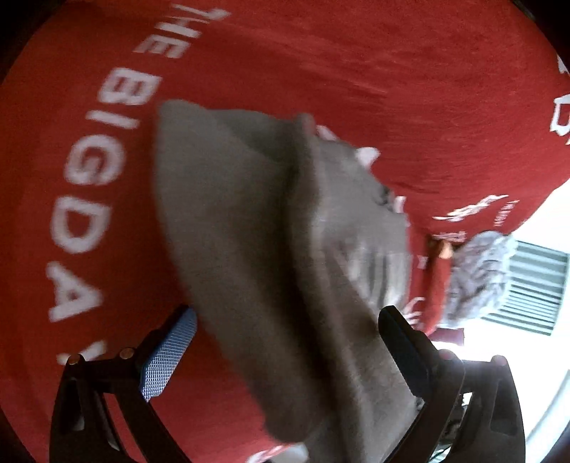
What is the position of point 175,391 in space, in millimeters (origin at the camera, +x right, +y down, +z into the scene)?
(-82, 112, 120)

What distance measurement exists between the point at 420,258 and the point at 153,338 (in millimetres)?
848

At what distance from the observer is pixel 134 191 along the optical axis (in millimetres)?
108

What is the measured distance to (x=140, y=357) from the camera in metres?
0.061

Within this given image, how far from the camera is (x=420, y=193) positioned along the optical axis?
1.132 feet

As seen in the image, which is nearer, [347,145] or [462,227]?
[347,145]

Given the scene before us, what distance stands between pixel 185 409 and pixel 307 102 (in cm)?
29.7

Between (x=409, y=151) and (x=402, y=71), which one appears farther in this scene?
(x=409, y=151)

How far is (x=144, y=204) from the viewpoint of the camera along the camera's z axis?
113mm

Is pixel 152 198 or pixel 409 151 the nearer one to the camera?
pixel 152 198

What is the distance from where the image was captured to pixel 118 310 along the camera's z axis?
0.101 meters

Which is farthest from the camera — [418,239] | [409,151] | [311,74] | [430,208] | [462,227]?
[418,239]

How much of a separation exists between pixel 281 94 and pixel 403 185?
10.43 inches

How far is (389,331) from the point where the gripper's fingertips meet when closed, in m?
0.064

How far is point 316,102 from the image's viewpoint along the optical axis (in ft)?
0.605

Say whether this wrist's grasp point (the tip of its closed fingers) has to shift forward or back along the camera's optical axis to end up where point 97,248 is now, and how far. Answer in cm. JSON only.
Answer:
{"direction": "back", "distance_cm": 3.8}

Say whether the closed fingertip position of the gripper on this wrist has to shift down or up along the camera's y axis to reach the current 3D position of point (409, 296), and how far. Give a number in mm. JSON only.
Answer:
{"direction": "down", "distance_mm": 163}

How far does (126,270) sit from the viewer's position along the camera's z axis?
106 mm

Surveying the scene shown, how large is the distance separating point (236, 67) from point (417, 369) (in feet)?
0.751

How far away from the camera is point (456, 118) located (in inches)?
5.39

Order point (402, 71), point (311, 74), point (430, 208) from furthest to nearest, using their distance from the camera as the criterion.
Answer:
point (430, 208), point (311, 74), point (402, 71)

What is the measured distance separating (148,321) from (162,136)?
4.58 inches

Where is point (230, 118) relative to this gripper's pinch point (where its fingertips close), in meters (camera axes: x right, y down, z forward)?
(-0.040, -0.124, 0.008)

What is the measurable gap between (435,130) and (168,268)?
0.266 meters

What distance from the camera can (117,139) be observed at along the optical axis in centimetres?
9.5

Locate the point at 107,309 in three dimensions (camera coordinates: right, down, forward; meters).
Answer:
(-0.108, 0.041, 0.096)

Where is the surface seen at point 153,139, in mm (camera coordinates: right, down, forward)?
(-85, -66, 112)
